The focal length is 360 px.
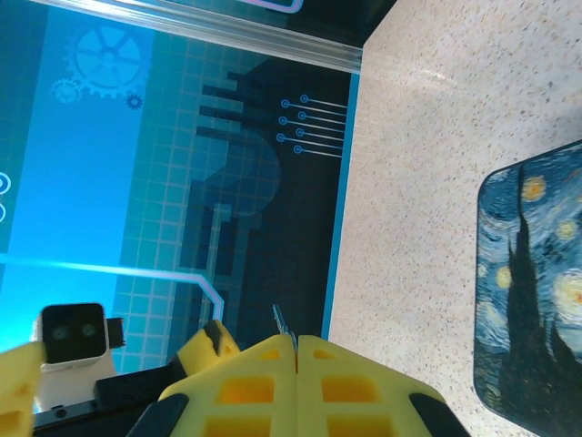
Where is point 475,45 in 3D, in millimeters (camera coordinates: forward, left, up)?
(353, -183, 177)

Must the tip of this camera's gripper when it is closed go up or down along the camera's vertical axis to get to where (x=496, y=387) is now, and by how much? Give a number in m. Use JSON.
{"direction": "down", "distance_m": 0.049}

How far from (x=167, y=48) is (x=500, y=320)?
2.430 feet

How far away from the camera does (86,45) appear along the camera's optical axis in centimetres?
67.2

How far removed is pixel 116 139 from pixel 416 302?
60.6 cm

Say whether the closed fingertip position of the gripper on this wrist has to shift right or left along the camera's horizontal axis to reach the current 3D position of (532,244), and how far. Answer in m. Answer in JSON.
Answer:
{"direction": "right", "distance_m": 0.114}

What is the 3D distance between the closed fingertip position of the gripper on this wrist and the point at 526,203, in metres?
0.15

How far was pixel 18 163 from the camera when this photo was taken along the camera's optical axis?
2.106 feet

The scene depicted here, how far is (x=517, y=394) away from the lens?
0.544 feet

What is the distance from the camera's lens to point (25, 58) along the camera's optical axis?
65.0cm

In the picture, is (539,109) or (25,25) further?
(25,25)

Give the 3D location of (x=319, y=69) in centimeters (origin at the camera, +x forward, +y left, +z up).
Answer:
(75.7, -5.8, 32.5)

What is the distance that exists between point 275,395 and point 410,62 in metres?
0.52

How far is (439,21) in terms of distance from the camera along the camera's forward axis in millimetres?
426

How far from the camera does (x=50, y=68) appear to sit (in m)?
0.66

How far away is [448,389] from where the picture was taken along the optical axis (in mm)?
321

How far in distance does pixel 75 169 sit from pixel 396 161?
1.886ft

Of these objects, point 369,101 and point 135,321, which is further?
point 135,321

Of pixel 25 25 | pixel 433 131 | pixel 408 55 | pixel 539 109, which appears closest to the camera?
pixel 539 109

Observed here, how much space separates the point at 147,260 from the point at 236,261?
0.17 m

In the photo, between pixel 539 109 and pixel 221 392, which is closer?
pixel 221 392

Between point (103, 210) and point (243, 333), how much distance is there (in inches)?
14.15

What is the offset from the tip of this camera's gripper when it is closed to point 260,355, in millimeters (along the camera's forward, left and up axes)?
(-14, 8, 5)

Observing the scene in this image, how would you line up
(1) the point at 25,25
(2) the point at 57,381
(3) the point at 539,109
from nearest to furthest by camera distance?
(2) the point at 57,381, (3) the point at 539,109, (1) the point at 25,25

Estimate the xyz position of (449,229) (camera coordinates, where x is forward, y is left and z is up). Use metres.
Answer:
(0.354, -0.157, -0.008)

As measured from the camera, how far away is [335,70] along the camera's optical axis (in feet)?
2.51

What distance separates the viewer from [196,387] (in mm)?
66
